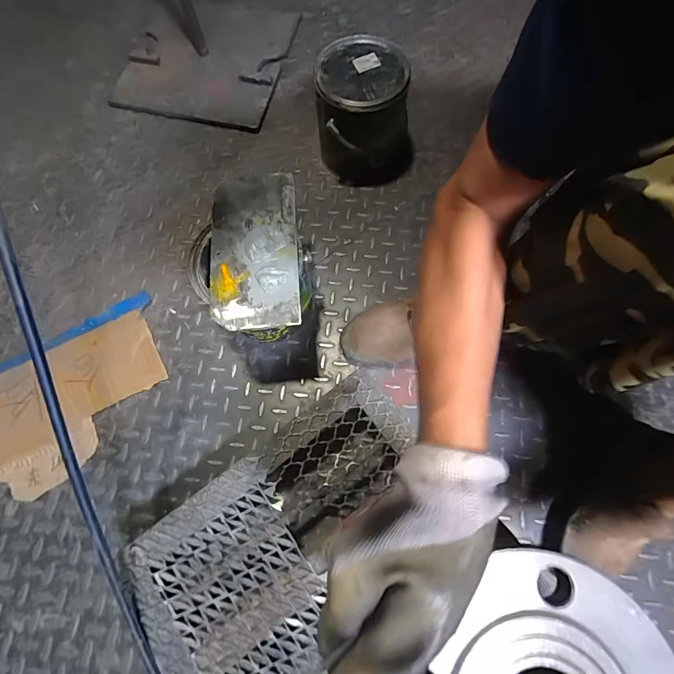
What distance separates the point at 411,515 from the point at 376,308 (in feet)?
1.49

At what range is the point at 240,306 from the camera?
481 mm

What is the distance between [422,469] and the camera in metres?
0.21

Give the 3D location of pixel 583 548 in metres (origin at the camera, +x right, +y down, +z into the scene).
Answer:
(0.332, 0.284, 0.492)

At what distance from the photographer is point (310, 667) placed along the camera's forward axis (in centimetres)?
42.1

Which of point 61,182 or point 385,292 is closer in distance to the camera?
point 385,292

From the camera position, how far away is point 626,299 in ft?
0.67

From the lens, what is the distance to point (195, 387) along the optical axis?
24.21 inches

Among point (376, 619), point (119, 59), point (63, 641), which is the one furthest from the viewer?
point (119, 59)

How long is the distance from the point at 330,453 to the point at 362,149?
0.51m

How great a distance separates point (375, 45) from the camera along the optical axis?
0.61 metres

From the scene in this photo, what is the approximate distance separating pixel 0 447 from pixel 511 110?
812mm

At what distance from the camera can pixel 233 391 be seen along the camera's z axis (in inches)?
24.13

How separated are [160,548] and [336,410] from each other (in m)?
0.28

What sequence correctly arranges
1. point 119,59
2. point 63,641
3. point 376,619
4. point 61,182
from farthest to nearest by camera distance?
point 119,59, point 61,182, point 63,641, point 376,619

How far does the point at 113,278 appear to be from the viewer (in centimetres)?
68.4

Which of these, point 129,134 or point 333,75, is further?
point 129,134

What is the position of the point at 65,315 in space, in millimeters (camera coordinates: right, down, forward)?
(-491, -39, 662)

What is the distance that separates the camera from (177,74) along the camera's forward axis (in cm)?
79.3

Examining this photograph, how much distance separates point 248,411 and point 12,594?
422 mm

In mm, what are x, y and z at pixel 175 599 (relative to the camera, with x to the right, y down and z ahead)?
(-195, 317, 442)

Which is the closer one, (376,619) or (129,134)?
(376,619)

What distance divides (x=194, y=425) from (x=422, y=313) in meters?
0.47
